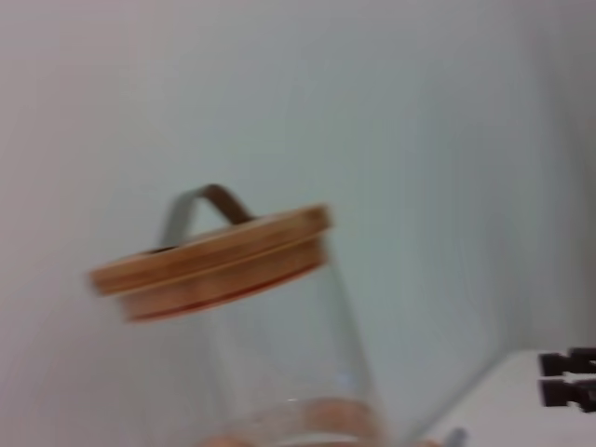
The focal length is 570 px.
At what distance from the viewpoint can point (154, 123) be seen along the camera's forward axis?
451 millimetres

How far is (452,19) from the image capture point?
0.753 metres

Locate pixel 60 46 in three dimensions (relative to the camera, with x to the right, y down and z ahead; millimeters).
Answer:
(-157, -122, 390)

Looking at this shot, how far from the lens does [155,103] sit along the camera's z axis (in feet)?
1.484

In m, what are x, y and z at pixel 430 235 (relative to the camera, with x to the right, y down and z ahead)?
(0.171, 0.012, 0.699)

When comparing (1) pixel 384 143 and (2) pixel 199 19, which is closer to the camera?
(2) pixel 199 19

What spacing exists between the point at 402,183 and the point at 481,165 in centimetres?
16.7

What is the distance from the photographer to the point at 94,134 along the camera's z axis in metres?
0.404

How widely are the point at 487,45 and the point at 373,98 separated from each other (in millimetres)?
254

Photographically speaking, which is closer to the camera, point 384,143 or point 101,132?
point 101,132

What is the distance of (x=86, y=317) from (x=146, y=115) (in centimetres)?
16.3

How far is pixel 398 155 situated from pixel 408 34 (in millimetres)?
150

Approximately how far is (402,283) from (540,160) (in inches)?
14.61

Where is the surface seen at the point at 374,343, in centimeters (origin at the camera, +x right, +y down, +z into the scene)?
(9.0, 12.7, 61.4)

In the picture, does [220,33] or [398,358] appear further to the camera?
[398,358]

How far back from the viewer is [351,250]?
0.603 meters

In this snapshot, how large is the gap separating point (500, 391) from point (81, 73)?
532mm

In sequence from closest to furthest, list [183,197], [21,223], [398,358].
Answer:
[21,223]
[183,197]
[398,358]

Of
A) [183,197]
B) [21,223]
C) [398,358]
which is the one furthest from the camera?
[398,358]

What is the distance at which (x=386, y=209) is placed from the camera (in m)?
0.653

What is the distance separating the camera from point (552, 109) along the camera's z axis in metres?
0.886

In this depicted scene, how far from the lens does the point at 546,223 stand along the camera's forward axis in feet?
2.861

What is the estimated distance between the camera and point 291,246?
0.921 feet
